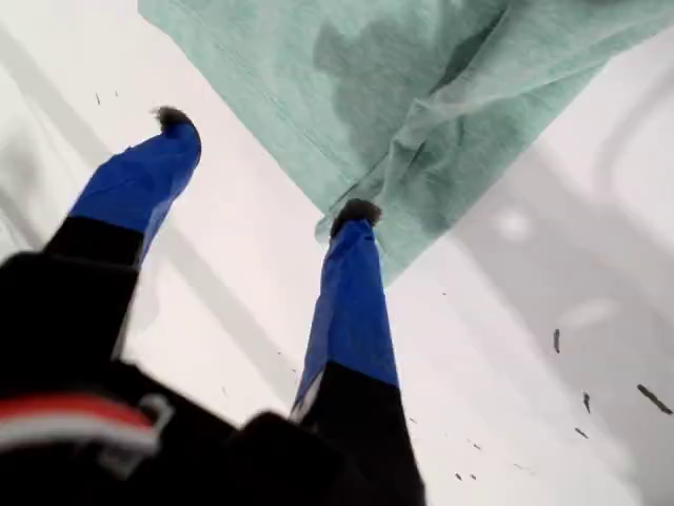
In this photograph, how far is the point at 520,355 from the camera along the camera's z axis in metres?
0.223

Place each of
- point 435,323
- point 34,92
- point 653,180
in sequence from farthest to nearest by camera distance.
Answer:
point 34,92 > point 435,323 > point 653,180

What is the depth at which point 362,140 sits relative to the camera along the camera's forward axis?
0.732 feet

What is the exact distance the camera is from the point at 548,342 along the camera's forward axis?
21.3 cm

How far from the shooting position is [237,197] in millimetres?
292

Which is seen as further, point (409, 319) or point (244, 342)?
point (244, 342)

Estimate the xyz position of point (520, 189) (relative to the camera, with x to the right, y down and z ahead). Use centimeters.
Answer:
(6.9, -2.4, 19.3)

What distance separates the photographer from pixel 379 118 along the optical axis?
0.214 metres

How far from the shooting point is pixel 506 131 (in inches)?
7.33

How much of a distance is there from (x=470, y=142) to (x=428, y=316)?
8.3 cm

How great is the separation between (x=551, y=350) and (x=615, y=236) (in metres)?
0.056

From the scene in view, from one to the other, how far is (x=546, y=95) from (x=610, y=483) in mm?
170

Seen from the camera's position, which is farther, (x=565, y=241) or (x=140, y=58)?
(x=140, y=58)

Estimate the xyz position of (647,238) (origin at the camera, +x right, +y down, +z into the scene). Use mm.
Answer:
(107, -5, 179)

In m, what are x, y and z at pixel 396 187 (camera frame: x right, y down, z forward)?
(0.026, -0.027, 0.212)

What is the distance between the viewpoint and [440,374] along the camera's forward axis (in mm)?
248

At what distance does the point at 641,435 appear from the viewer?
211mm

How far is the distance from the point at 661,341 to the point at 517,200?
73mm

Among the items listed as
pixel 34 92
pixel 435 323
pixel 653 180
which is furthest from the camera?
pixel 34 92

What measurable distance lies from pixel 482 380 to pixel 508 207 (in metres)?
0.085

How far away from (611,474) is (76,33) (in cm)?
35.2

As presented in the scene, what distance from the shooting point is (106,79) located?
11.72 inches

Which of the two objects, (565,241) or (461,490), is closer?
(565,241)
